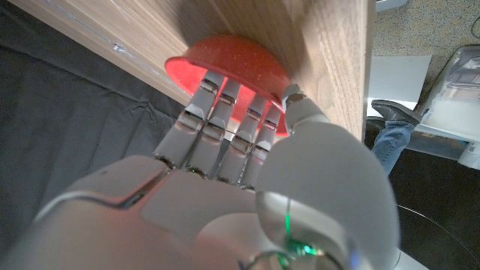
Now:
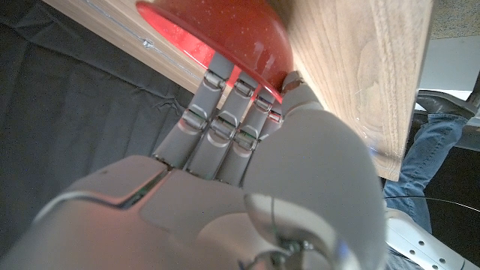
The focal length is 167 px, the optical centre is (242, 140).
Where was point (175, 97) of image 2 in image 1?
[149, 101]
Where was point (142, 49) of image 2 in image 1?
[113, 52]
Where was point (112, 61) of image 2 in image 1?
[77, 61]
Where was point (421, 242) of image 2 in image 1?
hidden
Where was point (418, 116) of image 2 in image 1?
[377, 122]
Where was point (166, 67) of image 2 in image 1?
[139, 71]
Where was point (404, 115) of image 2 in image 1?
[356, 132]
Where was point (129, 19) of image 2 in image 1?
[98, 24]
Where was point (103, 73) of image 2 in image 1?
[66, 74]
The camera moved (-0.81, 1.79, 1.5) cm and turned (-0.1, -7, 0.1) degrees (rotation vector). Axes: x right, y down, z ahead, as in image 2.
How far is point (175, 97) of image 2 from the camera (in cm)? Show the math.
Same point in image 1: (149, 101)
Lens distortion: small
With the camera's turn undone = (149, 101) rotated by (0.1, 7, -0.1) degrees = (174, 103)
Parallax in y = 103 - 97 = 6 px, too small to triangulate
Estimated depth: about 72.3 cm
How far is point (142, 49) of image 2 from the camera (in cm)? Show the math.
Same point in image 1: (113, 52)
Lens distortion: small, but non-square pixels can throw off triangulation
Estimated depth: about 46.5 cm
